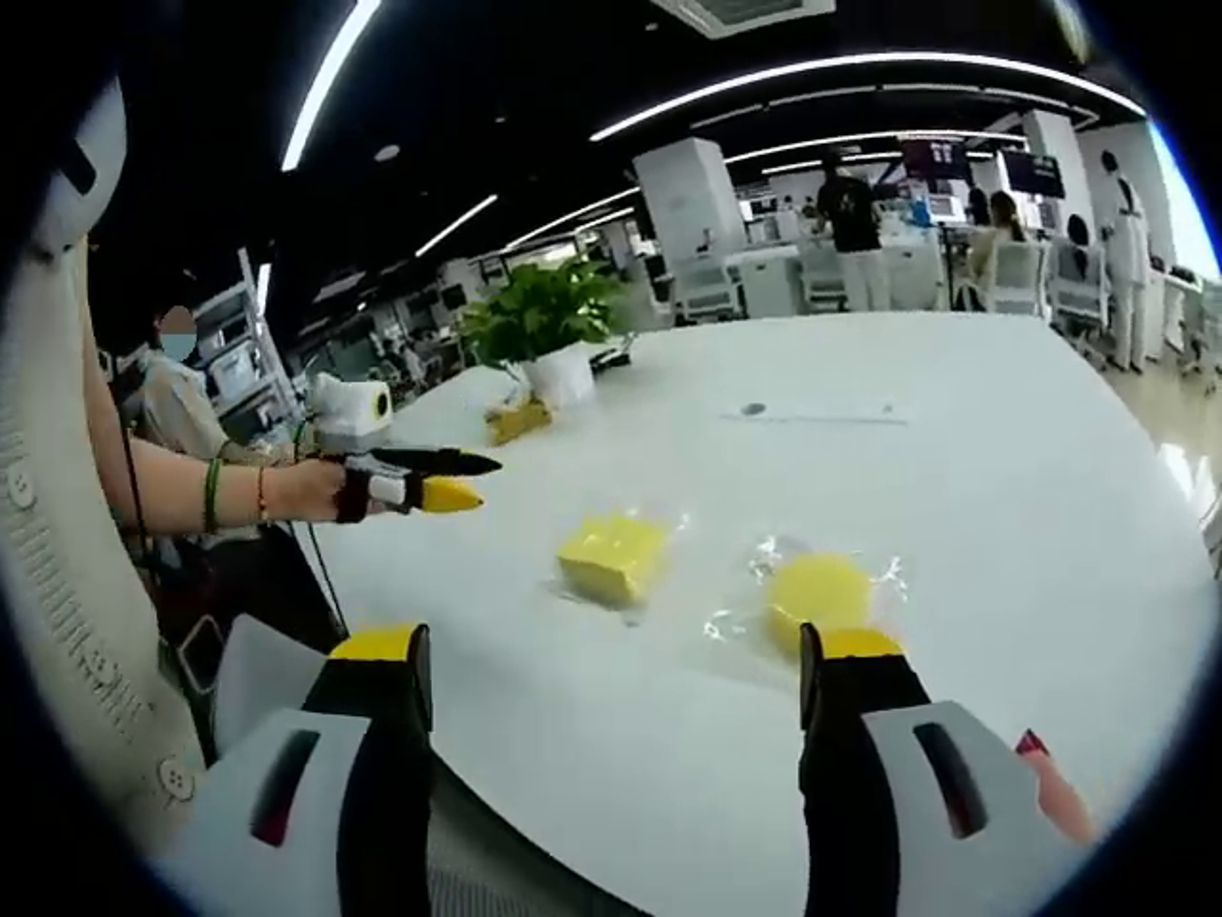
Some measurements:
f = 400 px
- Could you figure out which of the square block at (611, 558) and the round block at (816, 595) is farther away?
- The square block
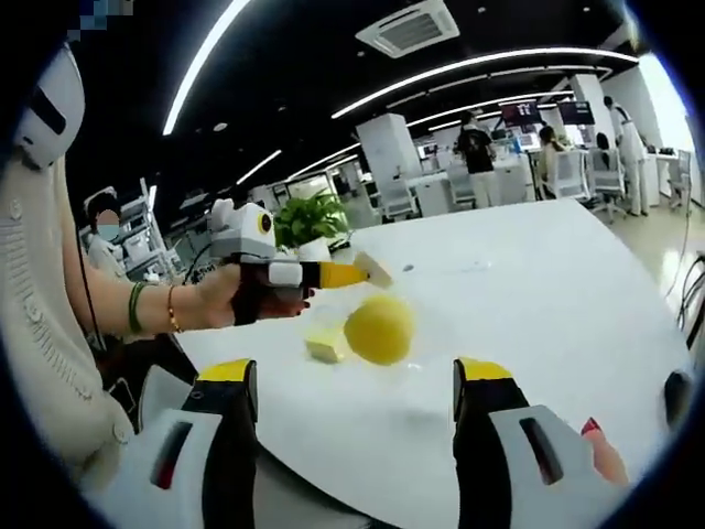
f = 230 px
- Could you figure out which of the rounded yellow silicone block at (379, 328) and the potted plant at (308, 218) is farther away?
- The potted plant
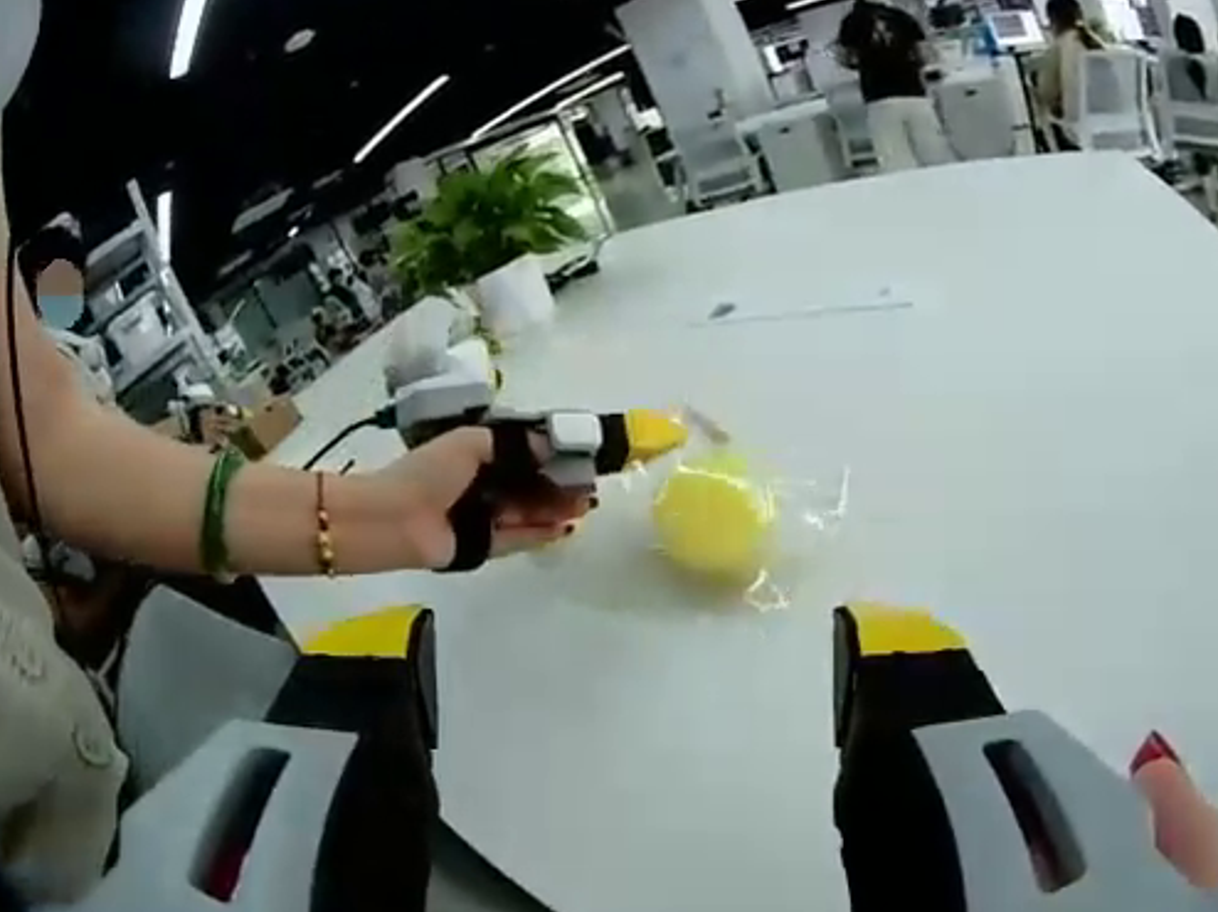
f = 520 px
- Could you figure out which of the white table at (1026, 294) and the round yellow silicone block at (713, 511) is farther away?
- The white table
